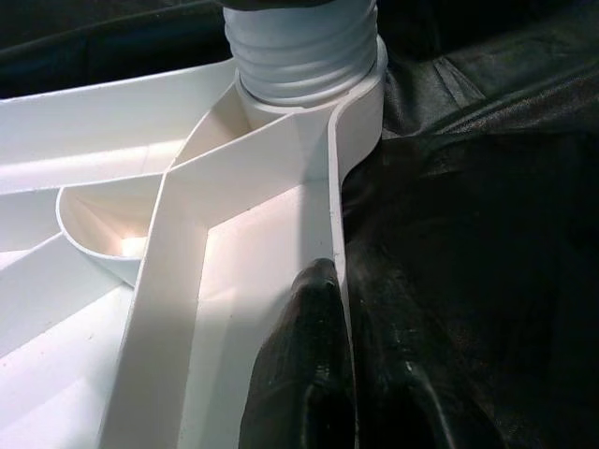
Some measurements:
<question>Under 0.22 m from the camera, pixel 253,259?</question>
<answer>Yes.</answer>
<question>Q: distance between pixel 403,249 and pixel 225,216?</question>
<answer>Roughly 65 mm.</answer>
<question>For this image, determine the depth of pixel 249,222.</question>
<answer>Roughly 139 mm.</answer>
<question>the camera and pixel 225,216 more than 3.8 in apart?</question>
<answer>Yes.</answer>
